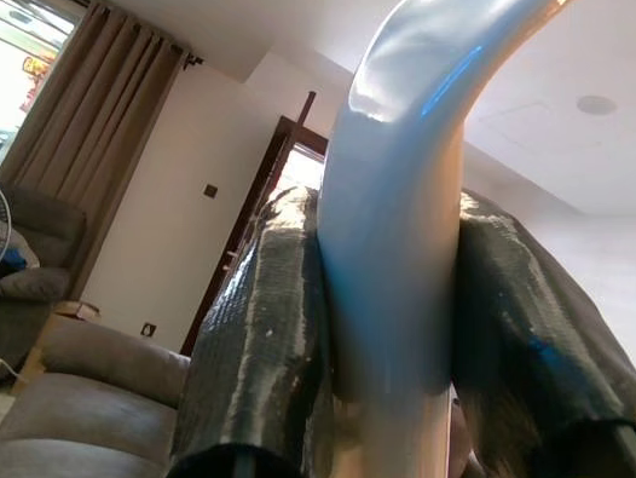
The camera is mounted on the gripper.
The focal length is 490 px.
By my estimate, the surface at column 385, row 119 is 64mm from the camera.
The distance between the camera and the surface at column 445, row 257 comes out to 68mm.
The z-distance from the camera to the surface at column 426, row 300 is 69mm.
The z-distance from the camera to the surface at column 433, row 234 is 66mm.
